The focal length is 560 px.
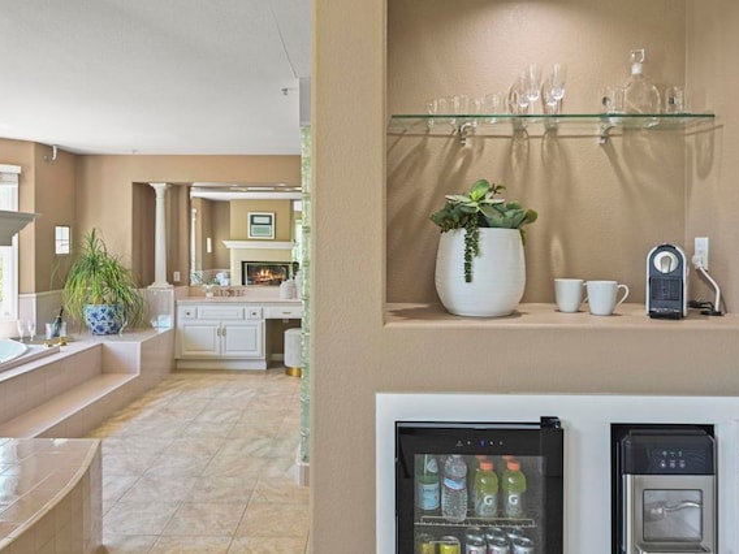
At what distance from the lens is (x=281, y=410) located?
497 centimetres

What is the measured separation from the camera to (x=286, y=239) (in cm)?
737

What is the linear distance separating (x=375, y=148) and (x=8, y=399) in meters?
3.75

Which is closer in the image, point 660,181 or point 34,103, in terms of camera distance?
point 660,181

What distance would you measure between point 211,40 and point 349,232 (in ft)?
7.48

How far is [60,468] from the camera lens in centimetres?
249

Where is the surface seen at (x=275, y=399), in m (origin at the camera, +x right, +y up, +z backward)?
(-0.90, -1.17, -5.32)

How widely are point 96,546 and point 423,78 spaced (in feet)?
8.24

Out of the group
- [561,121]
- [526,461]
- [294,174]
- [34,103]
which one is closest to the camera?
[526,461]

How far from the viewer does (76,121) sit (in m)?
4.84

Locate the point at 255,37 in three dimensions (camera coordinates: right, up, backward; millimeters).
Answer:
(-630, 1326, -3079)

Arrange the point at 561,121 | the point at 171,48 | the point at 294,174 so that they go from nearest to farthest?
the point at 561,121, the point at 171,48, the point at 294,174

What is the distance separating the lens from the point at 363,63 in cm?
137

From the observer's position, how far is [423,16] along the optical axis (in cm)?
178

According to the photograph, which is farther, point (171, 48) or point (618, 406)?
point (171, 48)

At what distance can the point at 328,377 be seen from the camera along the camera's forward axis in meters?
1.40

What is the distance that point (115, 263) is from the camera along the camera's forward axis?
5.93m

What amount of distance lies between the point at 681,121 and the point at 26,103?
4.52 metres

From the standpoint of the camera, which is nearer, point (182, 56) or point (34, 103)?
point (182, 56)

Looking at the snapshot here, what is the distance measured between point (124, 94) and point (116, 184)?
2.61m

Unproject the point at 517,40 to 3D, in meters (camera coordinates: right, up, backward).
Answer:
(0.47, 0.75, -1.80)

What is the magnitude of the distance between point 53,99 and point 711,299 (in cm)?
443

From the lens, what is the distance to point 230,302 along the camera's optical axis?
6524 millimetres
